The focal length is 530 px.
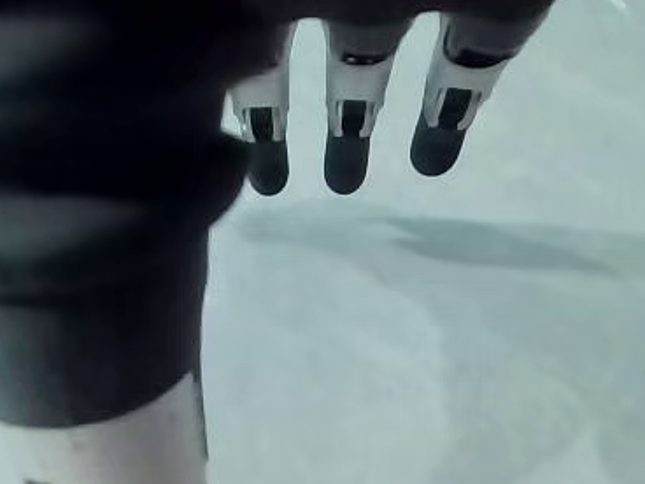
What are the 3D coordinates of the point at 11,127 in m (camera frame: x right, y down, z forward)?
(-0.023, -0.009, 0.039)

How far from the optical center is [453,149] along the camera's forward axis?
0.675 ft

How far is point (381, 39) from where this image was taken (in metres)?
0.15

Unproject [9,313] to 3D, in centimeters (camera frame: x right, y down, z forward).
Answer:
(-3.2, 0.7, 5.1)

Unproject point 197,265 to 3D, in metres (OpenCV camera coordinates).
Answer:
(-0.016, 0.003, 0.066)

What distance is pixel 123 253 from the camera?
0.05m

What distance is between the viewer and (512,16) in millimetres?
103

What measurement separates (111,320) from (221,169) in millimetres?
20

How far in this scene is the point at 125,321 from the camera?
56 millimetres

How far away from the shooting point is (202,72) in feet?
0.15

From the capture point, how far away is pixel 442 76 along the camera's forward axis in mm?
163

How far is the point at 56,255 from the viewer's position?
0.05 metres

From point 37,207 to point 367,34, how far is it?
113 mm

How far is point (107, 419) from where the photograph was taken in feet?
0.20
